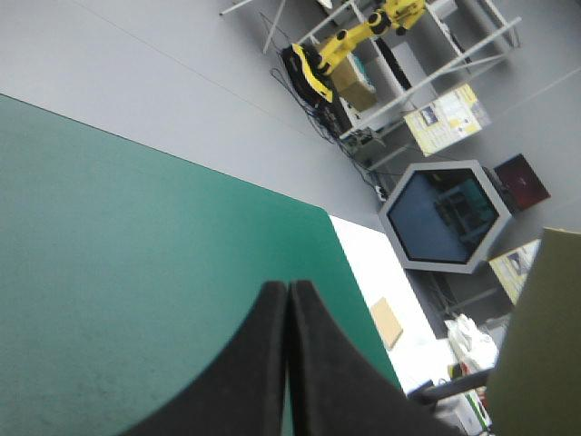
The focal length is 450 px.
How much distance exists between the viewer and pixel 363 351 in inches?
32.54

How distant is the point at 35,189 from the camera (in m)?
0.455

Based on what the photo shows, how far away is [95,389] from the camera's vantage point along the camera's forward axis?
40.0cm

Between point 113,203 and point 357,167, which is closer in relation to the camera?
point 113,203

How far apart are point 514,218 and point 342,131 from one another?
1597 millimetres

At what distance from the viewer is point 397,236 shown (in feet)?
11.804

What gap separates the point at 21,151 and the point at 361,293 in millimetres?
704

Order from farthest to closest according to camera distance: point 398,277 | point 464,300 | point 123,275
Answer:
1. point 464,300
2. point 398,277
3. point 123,275

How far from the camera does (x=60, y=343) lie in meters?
0.395

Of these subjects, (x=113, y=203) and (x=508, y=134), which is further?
(x=508, y=134)

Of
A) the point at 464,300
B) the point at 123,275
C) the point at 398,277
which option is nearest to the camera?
the point at 123,275

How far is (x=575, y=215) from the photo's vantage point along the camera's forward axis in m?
3.110

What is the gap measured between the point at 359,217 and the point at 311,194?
0.676 meters

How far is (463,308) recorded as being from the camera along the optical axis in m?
3.363

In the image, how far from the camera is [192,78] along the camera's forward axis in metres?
2.545

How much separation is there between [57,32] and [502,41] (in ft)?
11.129

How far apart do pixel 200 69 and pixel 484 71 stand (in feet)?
8.220

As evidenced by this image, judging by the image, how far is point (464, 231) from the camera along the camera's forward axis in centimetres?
329.6

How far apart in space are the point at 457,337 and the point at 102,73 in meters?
1.736

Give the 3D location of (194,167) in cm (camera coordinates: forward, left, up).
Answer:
(70.0, 14.4, 4.4)

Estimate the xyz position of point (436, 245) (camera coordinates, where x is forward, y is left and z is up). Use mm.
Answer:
(3380, -1118, -376)

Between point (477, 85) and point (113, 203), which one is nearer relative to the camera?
point (113, 203)

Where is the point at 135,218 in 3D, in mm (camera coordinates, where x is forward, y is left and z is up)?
(543, 182, -28)
